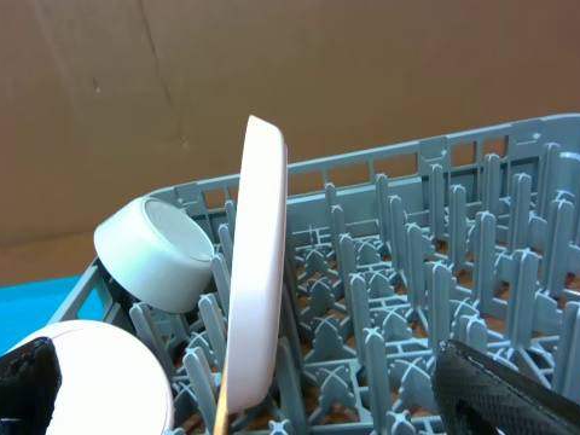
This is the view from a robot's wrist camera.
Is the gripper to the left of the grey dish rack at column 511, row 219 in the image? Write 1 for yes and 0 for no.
1
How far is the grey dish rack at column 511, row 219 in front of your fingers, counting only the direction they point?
25.6 centimetres
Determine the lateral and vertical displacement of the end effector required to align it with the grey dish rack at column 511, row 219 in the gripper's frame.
24.6 centimetres to the right / 8.1 centimetres down
